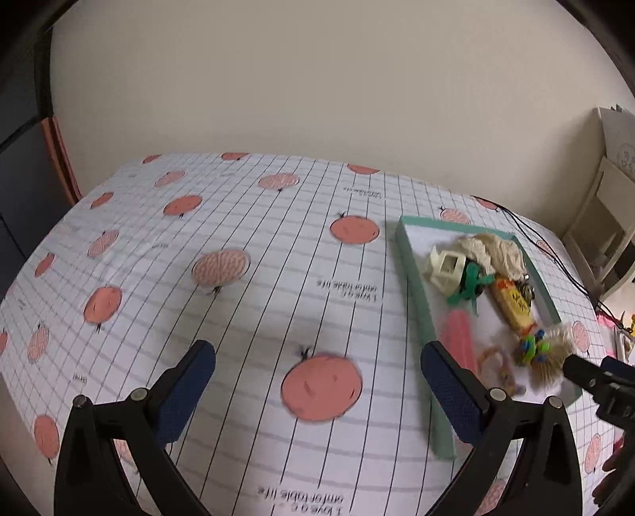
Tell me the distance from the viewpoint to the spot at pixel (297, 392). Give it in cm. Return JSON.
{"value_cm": 18.9}
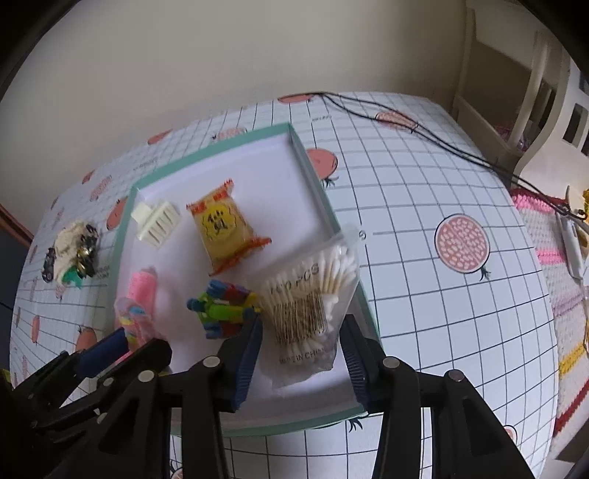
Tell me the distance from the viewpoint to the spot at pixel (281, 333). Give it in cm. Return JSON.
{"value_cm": 12.8}
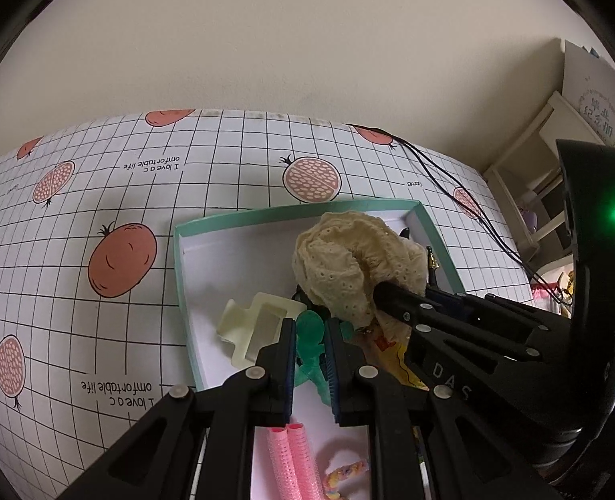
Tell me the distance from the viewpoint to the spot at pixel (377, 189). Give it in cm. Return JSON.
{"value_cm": 27.0}
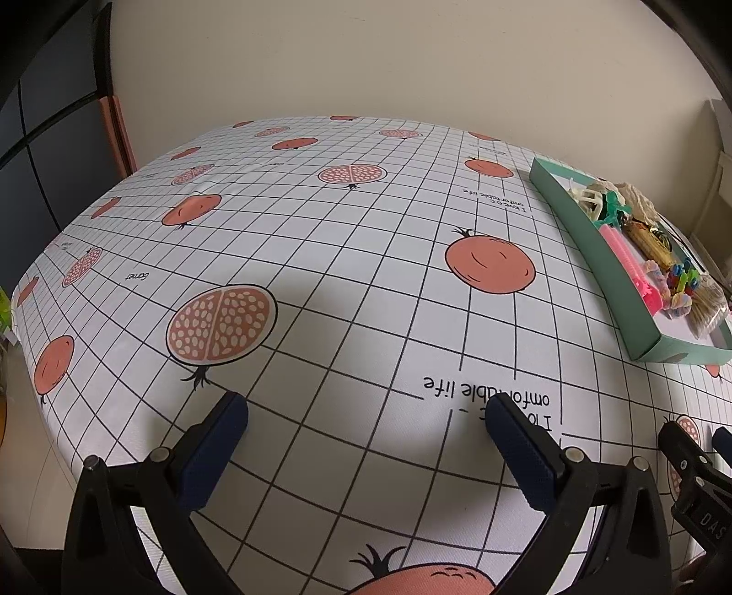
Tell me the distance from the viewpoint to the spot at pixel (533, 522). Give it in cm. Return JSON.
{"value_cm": 7.6}
